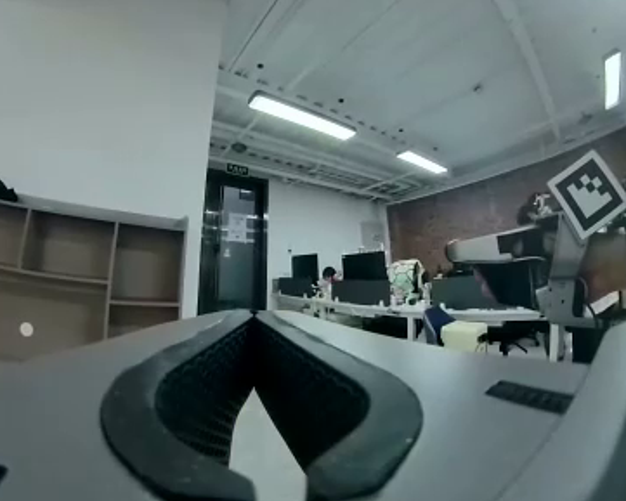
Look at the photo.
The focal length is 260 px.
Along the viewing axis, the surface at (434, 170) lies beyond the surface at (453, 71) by 1.8 m.
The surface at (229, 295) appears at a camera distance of 4.0 m.
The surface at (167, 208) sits 1.0 m from the camera.
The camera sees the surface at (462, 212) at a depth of 4.9 m.
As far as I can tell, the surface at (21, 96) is 0.5 m from the camera.
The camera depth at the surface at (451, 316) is 2.1 m.
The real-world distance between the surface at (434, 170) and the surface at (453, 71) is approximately 1.9 m.
